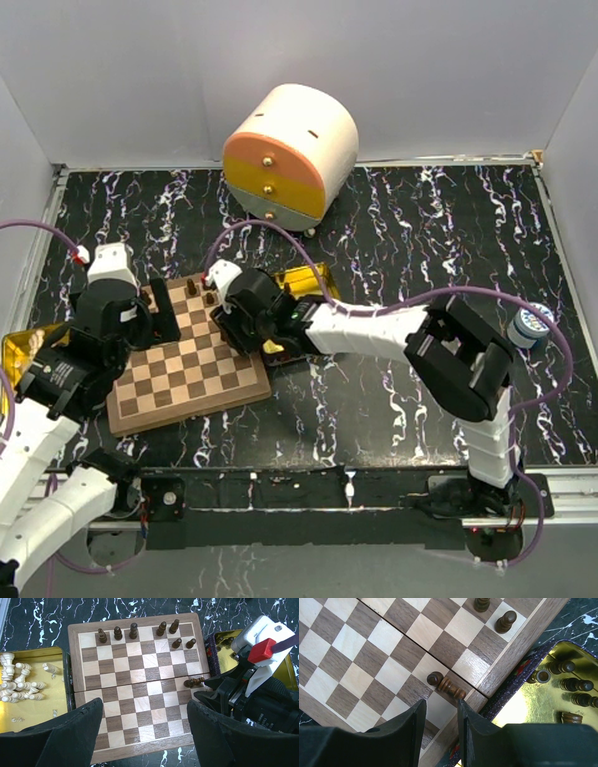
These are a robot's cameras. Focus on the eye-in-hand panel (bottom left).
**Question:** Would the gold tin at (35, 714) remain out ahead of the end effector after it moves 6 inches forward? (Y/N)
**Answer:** N.

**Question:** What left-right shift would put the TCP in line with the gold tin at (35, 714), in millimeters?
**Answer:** Left 227 millimeters.

